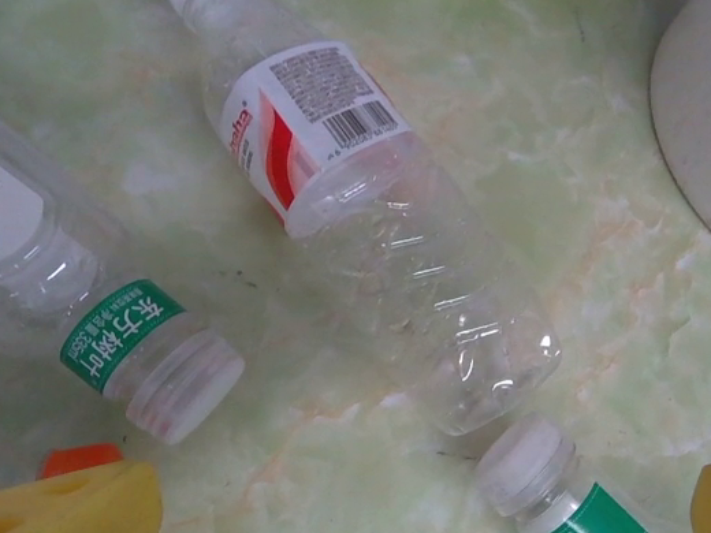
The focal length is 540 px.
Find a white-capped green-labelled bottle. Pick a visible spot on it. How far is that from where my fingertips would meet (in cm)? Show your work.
Where the fingertips would meet: pixel (424, 457), depth ≈ 9.5 cm
White-capped green-labelled bottle: pixel (64, 293), depth ≈ 17.7 cm
Ahead = object depth − fingertip depth = 17.7 − 9.5 = 8.2 cm
Right of the fingertips ≈ -11.8 cm
Down from the fingertips ≈ -2.8 cm
Total distance = √(ahead² + right² + down²) = √(8.2² + (-11.8)² + (-2.8)²) = 14.6 cm
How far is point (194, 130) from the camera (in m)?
0.250
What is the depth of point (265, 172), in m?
0.205
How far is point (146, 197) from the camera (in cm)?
23.7
